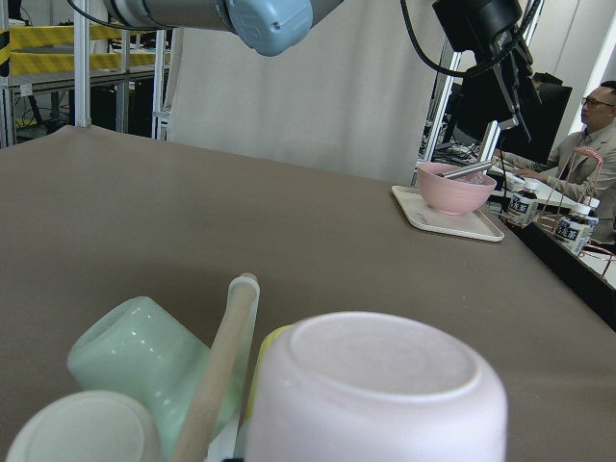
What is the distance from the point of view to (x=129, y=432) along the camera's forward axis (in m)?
0.184

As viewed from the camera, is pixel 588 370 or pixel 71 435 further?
pixel 588 370

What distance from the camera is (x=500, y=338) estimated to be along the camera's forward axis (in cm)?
61.6

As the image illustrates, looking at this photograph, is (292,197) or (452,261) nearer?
(452,261)

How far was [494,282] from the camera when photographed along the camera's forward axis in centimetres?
78.9

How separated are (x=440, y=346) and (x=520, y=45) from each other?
49.6 cm

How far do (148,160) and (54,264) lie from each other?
22.14 inches

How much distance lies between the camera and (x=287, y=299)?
24.19 inches

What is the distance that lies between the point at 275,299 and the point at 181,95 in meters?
1.479

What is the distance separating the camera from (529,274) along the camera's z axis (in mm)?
851

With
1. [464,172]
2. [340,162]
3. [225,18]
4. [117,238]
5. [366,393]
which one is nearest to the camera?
[366,393]

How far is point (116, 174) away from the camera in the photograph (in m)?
0.968

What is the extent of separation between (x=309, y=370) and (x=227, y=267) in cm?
59.9

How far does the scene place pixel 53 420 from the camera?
182 mm

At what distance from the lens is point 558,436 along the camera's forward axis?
1.501 ft

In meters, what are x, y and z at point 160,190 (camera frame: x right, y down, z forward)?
(-0.310, -0.082, 0.925)

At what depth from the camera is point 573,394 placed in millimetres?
527

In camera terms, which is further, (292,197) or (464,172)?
(464,172)

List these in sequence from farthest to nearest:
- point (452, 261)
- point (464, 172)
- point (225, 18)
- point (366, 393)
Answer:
1. point (464, 172)
2. point (452, 261)
3. point (225, 18)
4. point (366, 393)

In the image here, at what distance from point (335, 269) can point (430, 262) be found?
20.6 cm

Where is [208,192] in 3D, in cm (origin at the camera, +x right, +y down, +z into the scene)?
(-21.8, -8.1, 96.4)

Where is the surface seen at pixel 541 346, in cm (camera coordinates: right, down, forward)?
(32.0, 16.2, 61.3)

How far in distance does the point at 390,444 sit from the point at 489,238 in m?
0.989
